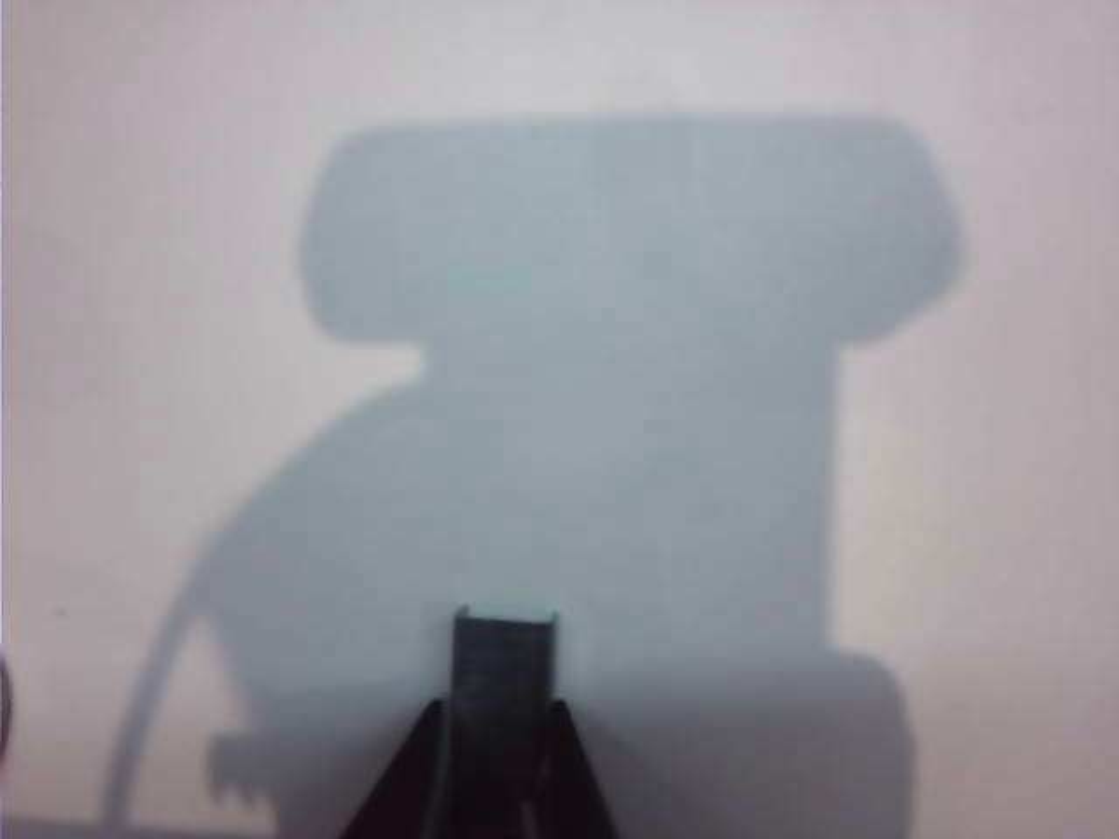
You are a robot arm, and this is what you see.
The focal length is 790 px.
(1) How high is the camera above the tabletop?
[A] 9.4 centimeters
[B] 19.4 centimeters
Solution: A
